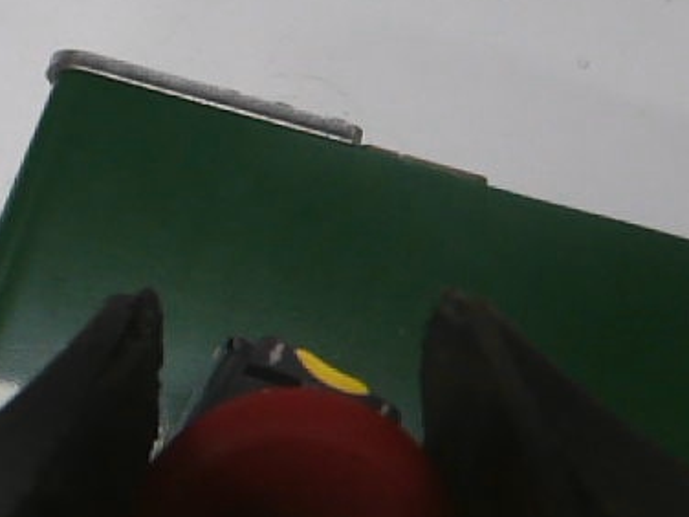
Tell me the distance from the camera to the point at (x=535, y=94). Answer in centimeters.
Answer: 30.9 centimetres
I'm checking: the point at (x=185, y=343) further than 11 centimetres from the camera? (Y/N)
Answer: Y
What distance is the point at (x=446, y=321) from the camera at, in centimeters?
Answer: 12.5 centimetres
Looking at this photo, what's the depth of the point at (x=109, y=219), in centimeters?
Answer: 21.0 centimetres
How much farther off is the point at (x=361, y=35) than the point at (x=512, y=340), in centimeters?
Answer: 19.4 centimetres
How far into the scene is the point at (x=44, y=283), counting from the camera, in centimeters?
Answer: 20.4 centimetres
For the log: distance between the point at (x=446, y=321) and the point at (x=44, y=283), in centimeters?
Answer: 11.4 centimetres
